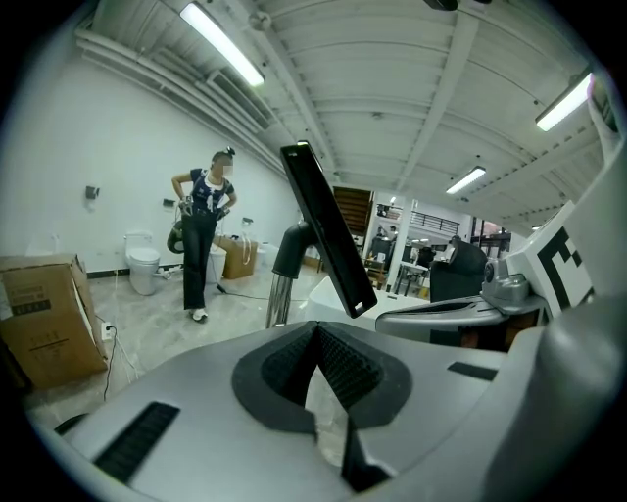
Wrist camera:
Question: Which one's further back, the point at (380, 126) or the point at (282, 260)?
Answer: The point at (380, 126)

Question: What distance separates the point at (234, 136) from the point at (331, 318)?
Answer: ~3.33 m

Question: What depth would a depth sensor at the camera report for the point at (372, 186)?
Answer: ~4.04 m

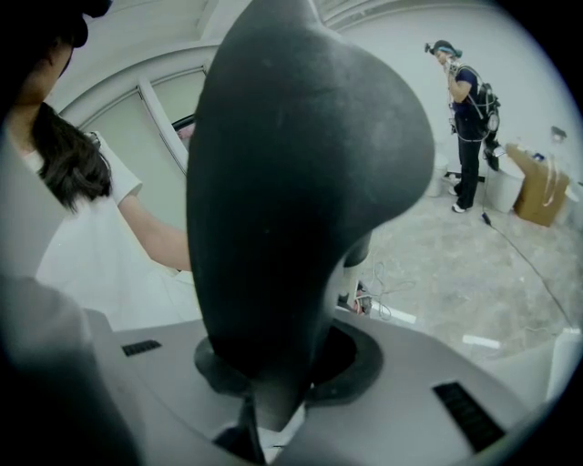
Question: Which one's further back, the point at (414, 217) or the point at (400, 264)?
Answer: The point at (414, 217)

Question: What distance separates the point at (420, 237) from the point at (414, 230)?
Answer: ~0.10 m

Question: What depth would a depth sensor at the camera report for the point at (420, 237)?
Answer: ~0.98 m

